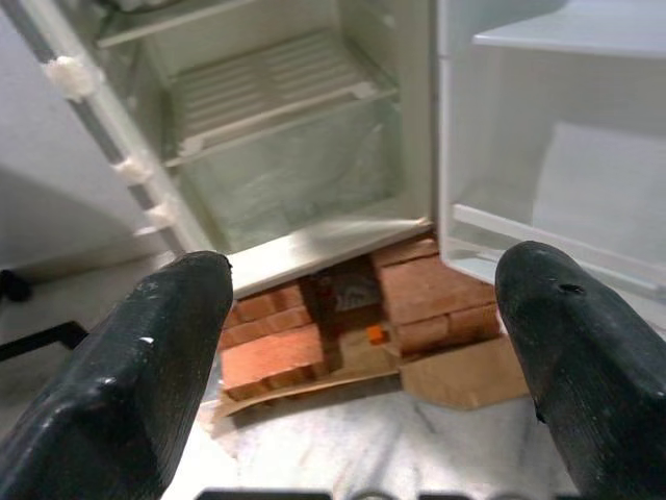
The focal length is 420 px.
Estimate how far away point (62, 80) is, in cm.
45.4
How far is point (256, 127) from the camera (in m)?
0.655
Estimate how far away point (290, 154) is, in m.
0.717
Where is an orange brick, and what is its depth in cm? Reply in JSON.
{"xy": [297, 317], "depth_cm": 86.7}
